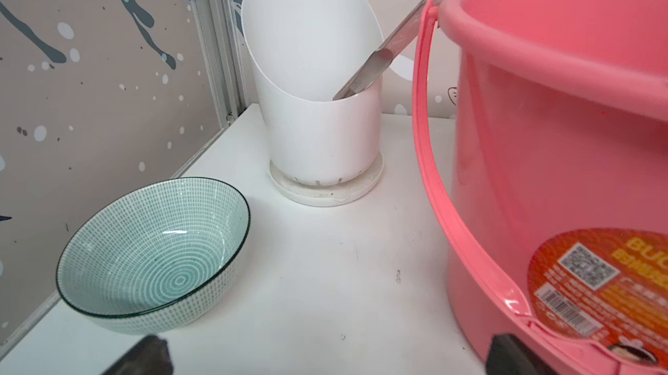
Lining the jaws up with the pink bucket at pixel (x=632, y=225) requires a translation of 91 mm right and 24 mm up.
The approach-axis offset between the TCP and the pink bucket is 20 mm.
